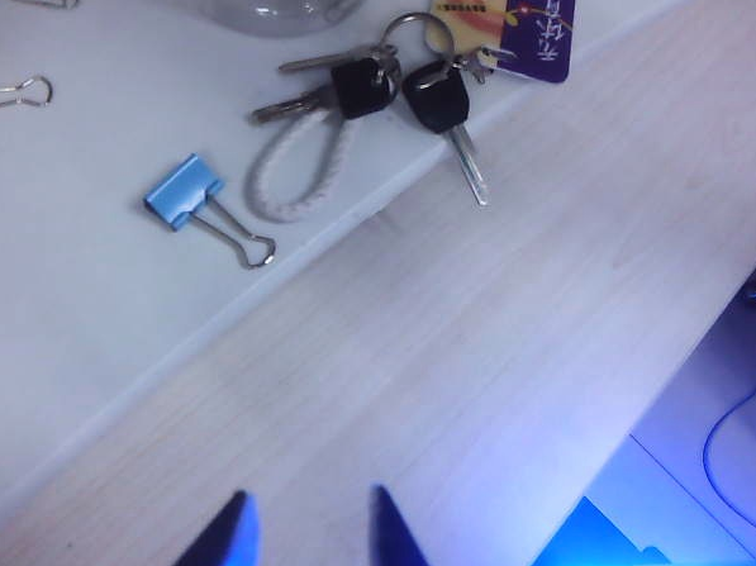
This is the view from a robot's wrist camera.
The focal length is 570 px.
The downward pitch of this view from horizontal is 68 degrees.
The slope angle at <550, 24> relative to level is 2 degrees.
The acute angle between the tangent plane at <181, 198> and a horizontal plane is 26 degrees.
